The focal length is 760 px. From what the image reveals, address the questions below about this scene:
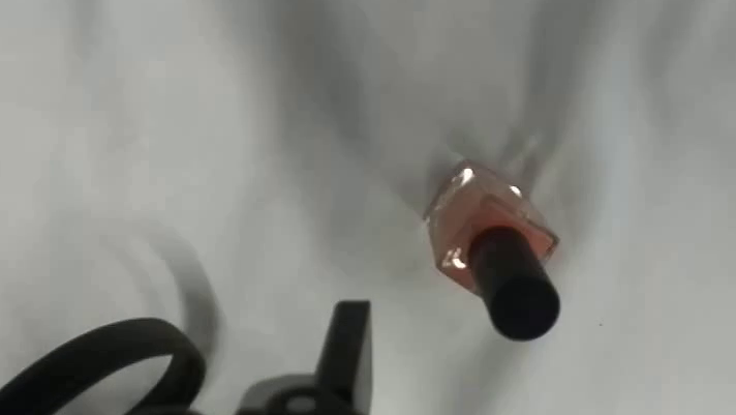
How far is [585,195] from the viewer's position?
0.252 m

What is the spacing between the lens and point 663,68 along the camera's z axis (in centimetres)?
23.9

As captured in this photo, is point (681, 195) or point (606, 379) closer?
point (681, 195)

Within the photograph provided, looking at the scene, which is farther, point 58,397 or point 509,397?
point 509,397

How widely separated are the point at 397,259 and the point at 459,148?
0.044 m

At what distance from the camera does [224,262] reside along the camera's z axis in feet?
0.847

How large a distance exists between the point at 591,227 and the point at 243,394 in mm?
136

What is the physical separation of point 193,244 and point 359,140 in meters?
0.065

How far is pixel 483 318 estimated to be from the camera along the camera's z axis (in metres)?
0.266

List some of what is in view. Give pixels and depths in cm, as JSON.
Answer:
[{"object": "black cap", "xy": [522, 306], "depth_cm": 17.9}]

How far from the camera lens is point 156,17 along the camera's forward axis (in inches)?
9.18

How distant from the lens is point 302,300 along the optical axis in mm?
263

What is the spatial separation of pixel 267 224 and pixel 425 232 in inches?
2.07

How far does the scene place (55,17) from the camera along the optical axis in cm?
23.3

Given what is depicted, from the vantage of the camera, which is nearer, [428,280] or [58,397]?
[58,397]

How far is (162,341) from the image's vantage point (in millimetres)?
227

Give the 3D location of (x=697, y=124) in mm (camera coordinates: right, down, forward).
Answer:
(109, -28, 244)

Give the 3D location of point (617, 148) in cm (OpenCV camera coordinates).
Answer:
(8.3, -2.0, 24.7)
